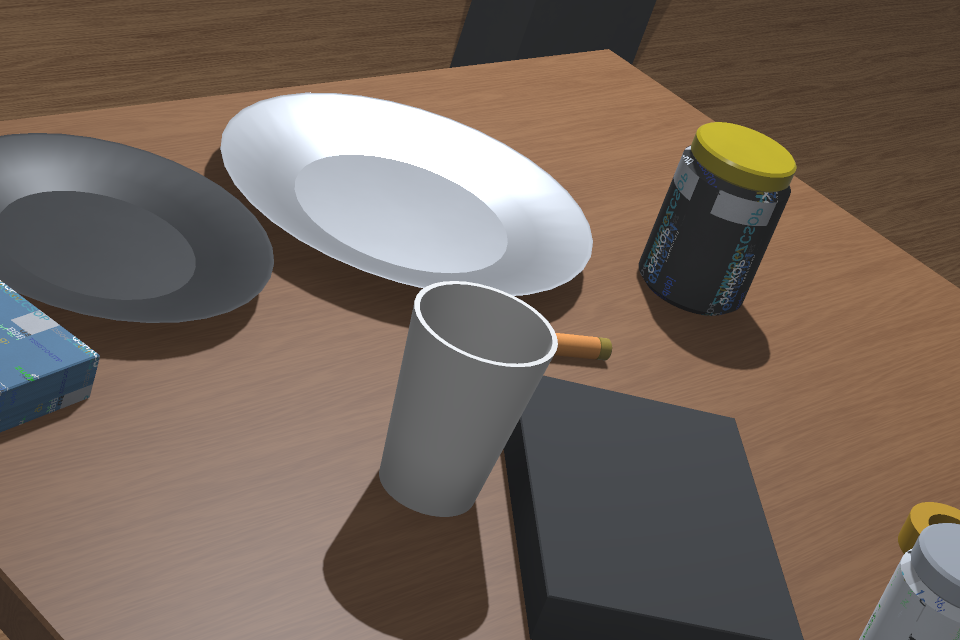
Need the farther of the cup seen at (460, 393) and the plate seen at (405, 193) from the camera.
The plate.

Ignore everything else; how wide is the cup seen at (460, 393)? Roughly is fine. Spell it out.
Seven centimetres.

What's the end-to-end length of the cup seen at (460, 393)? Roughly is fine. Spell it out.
Thirteen centimetres.

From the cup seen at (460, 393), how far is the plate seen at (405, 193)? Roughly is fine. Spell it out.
Thirty-eight centimetres.

